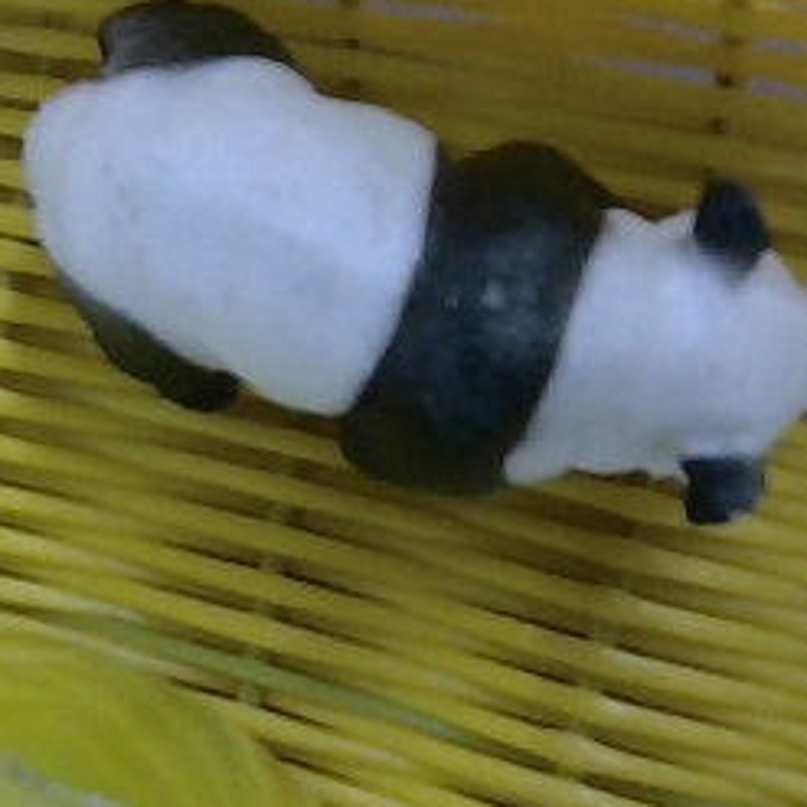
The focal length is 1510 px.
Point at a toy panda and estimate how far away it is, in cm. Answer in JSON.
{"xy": [494, 328], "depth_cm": 13.3}
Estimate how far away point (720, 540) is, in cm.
17.3
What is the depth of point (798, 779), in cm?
17.1
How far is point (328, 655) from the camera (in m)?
0.181
